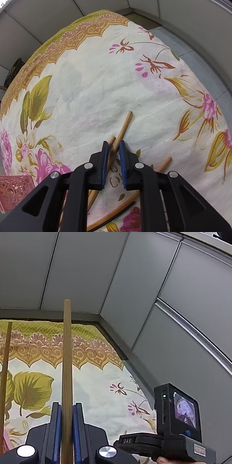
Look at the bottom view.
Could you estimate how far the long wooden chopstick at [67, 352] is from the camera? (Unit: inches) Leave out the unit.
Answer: 6
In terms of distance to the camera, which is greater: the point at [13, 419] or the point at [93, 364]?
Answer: point at [93, 364]
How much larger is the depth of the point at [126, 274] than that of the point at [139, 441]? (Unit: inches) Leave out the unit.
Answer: 36
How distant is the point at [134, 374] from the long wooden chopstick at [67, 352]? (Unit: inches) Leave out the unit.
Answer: 40
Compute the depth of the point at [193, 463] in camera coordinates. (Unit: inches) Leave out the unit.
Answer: 9
